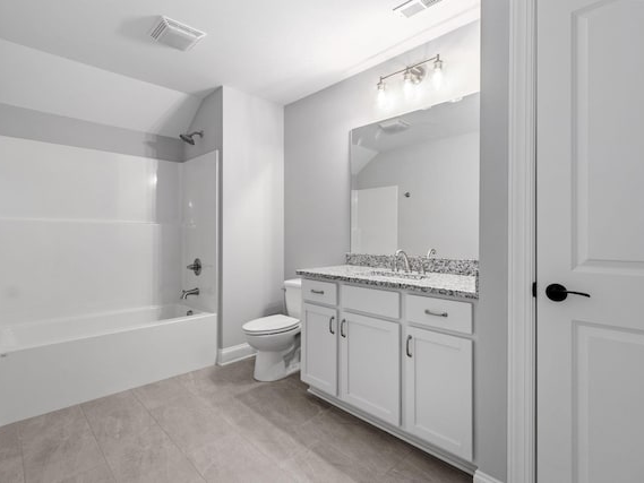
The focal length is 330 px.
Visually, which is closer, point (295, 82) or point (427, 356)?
point (427, 356)

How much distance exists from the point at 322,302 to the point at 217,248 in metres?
1.28

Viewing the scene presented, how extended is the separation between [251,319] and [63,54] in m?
2.61

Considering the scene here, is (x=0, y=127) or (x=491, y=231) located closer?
(x=491, y=231)

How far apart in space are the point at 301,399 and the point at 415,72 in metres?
2.43

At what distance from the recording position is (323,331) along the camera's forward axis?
85.9 inches

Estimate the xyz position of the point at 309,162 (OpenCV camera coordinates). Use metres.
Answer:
(-0.12, -0.75, 3.14)

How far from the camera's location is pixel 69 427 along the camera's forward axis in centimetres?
196

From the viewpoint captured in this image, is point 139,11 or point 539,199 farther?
point 139,11

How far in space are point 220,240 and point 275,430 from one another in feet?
5.43

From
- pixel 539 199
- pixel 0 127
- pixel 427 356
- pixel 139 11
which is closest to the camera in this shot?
pixel 539 199

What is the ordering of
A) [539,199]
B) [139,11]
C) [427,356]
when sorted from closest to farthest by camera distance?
[539,199]
[427,356]
[139,11]

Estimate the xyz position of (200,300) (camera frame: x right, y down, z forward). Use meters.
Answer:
(-1.18, 0.57, 3.20)

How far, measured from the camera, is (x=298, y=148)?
325cm

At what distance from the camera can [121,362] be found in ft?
8.00

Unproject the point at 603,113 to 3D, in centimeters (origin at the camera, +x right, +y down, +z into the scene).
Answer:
(97, -44, 117)

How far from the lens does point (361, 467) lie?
1636 mm

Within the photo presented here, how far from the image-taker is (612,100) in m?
1.16

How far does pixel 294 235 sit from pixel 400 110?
4.92ft

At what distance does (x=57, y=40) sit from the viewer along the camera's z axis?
2.26 meters

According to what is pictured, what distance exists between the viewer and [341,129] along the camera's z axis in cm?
285

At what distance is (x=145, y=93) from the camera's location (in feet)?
9.77

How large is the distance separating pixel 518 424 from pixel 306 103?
2.91m
